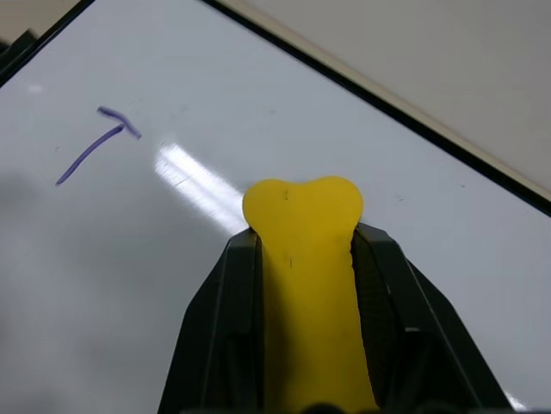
Find the distance between the eraser at column 305, row 259 and point column 83, row 34. Roughly is fine. 13 cm
Find the distance between point column 490, row 185 and point column 284, row 265. Roughly is fine. 7 cm
Find the distance between point column 403, row 109 and point column 312, row 294. Roughly is fine. 7 cm
Find the distance between point column 123, row 139 and point column 289, row 59. Roughly is fine. 7 cm
Range to the eraser at column 305, row 259? Roughly is fine. 9 cm
